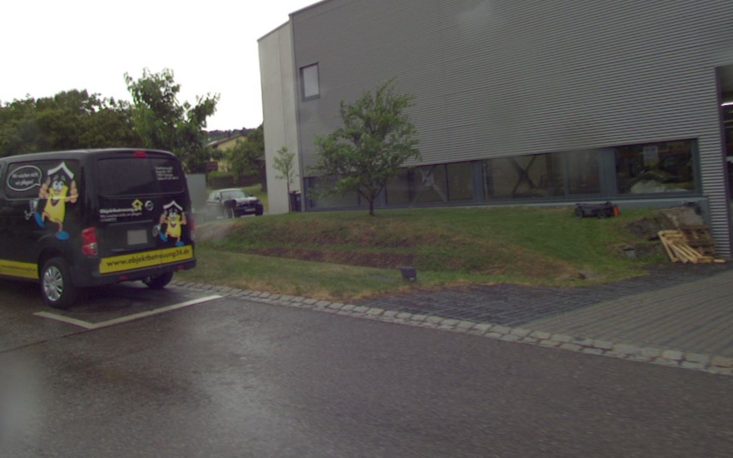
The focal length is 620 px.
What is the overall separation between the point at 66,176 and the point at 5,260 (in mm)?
1583

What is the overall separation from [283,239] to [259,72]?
50.1ft

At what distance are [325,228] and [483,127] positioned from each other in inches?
248

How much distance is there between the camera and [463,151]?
67.8 ft

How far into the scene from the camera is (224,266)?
9.82m

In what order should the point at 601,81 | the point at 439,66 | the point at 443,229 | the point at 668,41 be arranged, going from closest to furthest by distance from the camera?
1. the point at 443,229
2. the point at 668,41
3. the point at 601,81
4. the point at 439,66

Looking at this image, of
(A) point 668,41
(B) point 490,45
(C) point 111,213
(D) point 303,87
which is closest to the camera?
(C) point 111,213

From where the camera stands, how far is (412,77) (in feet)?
70.9

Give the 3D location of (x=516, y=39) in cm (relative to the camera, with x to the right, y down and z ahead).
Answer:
(440, -549, 1908)

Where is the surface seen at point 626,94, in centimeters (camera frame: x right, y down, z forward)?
(673, -346, 1738)

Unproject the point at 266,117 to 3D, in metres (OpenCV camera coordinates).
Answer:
(-4.96, -5.37, 30.45)

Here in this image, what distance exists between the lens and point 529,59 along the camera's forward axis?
1898 cm

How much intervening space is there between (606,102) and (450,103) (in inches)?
189

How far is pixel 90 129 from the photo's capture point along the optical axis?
1234 centimetres

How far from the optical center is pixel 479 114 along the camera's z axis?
20.2 metres

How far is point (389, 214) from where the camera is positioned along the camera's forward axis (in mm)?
18384

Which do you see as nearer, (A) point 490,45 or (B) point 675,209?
(B) point 675,209

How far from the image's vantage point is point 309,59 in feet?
81.1

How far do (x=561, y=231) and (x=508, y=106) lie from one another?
5.67m

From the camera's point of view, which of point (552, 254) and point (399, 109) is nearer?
point (552, 254)

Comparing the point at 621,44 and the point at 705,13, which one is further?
the point at 621,44

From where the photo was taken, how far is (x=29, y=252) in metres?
7.00

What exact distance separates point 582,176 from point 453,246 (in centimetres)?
2246
